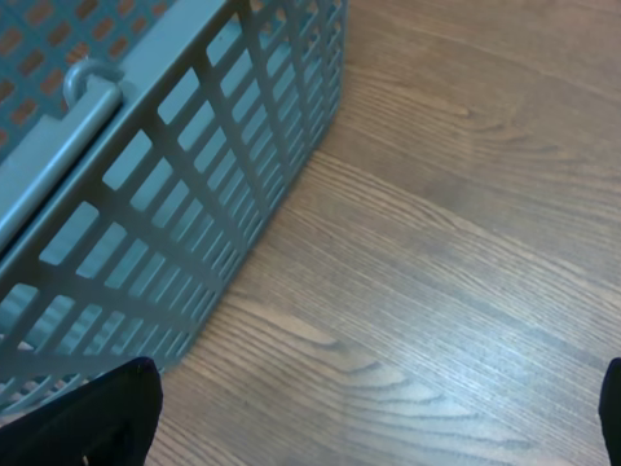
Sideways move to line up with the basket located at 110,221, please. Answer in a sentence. That's 4.3 in to the left.
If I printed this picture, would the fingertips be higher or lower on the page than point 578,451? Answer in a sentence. The fingertips are higher in the picture.
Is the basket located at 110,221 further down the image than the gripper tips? No.
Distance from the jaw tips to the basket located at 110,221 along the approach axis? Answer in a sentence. I'd say 3.5 in.
